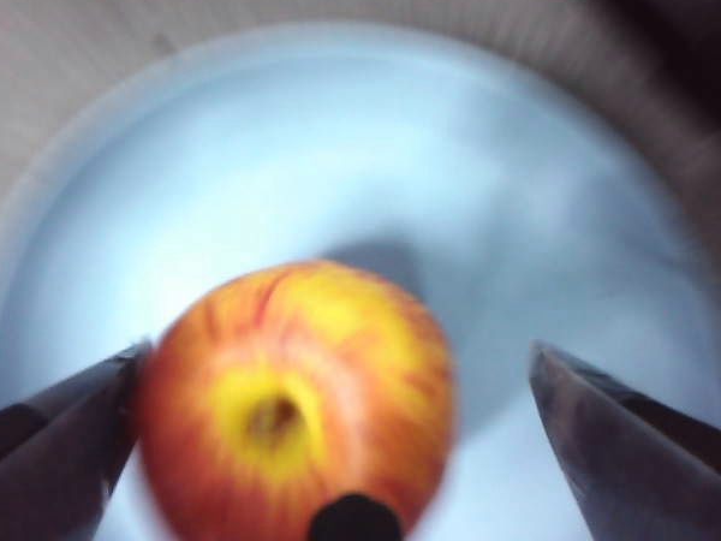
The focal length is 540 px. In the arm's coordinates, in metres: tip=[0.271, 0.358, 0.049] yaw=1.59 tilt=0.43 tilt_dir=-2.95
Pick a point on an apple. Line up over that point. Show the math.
Apple: pixel (295, 403)
Going straight down, the gripper lands at: (350, 381)
Offset right in the picture ≈ -0.008 m
Offset up in the picture ≈ 0.000 m
Picture right, in the arm's axes = (cos(yaw), sin(yaw)) = (cos(1.59), sin(1.59)) = (-0.019, 1.000)
Picture up, in the arm's axes = (-sin(yaw), cos(yaw)) = (-1.000, -0.019)
Move = offset right × picture right + offset up × picture up = -0.008 × (-0.019, 1.000) + 0.000 × (-1.000, -0.019) = (0.000, -0.008) m
Goal = tip + move = (0.271, 0.358) + (0.000, -0.008) = (0.271, 0.350) m
Distance to move = √(0.000² + (-0.008)²) = 0.008 m
Already lined up (within 0.02 m)? 0.008 < 0.02, so yes
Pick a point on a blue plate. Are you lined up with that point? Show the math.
Blue plate: pixel (434, 155)
Going straight down, the gripper lands at: (350, 381)
Offset right in the picture ≈ 0.021 m
Offset up in the picture ≈ 0.058 m
Picture right, in the arm's axes = (cos(yaw), sin(yaw)) = (cos(1.59), sin(1.59)) = (-0.019, 1.000)
Picture up, in the arm's axes = (-sin(yaw), cos(yaw)) = (-1.000, -0.019)
Move = offset right × picture right + offset up × picture up = 0.021 × (-0.019, 1.000) + 0.058 × (-1.000, -0.019) = (-0.058, 0.020) m
Goal = tip + move = (0.271, 0.358) + (-0.058, 0.020) = (0.213, 0.378) m
Distance to move = √((-0.058)² + 0.020²) = 0.061 m
Lined up (within 0.02 m)? 0.061 ≥ 0.02, so no
